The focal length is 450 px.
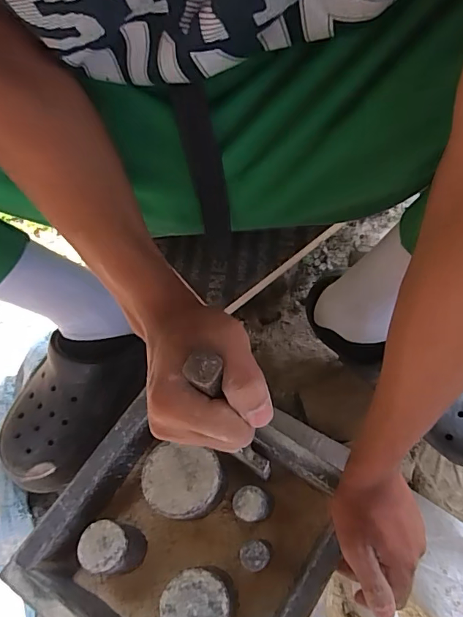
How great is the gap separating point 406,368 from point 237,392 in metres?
0.115

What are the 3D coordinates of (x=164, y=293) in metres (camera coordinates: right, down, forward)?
(-0.042, -0.008, 0.292)

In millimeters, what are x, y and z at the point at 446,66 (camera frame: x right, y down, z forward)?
(117, -130, 245)

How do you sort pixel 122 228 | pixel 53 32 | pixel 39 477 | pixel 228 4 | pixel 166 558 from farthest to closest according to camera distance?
pixel 39 477 > pixel 166 558 > pixel 122 228 > pixel 53 32 > pixel 228 4

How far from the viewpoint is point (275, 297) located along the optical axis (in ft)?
2.029

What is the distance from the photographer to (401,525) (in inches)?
13.09

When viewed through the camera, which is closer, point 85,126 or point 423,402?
point 423,402

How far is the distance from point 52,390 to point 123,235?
27.9 centimetres

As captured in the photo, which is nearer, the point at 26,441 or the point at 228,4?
the point at 228,4

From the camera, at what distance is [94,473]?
0.415 metres

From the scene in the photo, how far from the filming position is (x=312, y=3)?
25.2 cm

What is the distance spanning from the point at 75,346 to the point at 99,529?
0.674 feet

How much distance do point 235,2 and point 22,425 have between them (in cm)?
45.7

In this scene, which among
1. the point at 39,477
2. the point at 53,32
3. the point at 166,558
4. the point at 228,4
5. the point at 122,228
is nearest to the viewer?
the point at 228,4

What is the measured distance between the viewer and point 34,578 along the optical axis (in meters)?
0.379

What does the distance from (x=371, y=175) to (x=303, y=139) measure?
2.21 inches

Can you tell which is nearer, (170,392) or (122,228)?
(170,392)

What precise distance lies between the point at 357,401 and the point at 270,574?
211mm

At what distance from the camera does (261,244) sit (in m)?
0.506

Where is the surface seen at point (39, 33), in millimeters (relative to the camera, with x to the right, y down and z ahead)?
(-102, -146, 264)

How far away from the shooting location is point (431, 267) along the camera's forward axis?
0.776ft

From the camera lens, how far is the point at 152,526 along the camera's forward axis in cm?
44.2

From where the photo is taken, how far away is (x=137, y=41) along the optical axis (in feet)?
0.970
